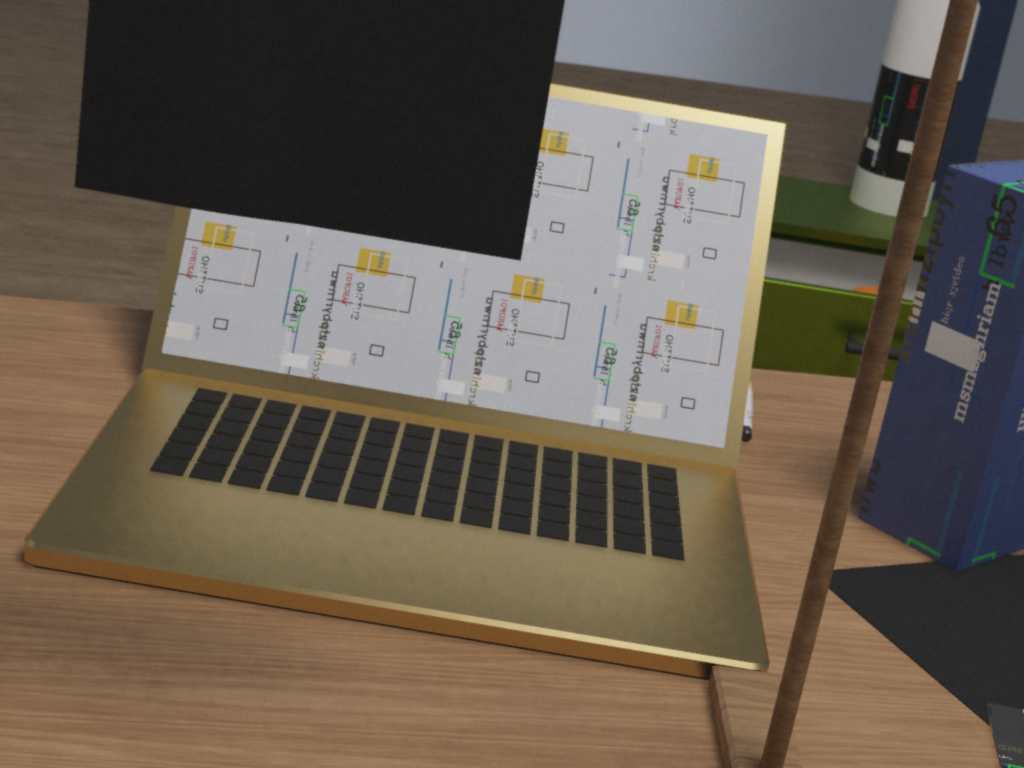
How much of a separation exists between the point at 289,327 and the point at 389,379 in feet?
0.206

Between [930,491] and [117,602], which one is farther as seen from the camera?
[930,491]

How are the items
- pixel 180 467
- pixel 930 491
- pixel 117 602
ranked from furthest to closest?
pixel 930 491 → pixel 180 467 → pixel 117 602

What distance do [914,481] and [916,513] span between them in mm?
17

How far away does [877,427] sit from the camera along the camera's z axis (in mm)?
1122

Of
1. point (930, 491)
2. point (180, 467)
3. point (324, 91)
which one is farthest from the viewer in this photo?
point (930, 491)

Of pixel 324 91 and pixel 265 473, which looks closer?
pixel 324 91

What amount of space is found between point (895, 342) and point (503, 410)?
83.0cm

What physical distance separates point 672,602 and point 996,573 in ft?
0.706

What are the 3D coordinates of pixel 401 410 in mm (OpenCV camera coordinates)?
(-61, 15, 989)

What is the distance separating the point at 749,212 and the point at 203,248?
1.015 feet

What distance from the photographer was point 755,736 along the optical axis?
73.0 centimetres

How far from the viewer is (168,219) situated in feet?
10.714

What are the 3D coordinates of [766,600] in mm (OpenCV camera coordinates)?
(124, 106, 873)

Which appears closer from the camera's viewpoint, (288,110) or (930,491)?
(288,110)

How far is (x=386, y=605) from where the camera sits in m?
0.784

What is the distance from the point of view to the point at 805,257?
1925 mm

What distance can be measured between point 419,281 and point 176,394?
14.9 cm

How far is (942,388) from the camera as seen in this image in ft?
3.050

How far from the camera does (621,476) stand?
3.124 feet

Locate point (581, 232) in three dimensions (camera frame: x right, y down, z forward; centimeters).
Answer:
(3.9, -8.6, 101.4)

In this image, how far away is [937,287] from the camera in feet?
3.032

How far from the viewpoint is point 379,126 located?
0.606m
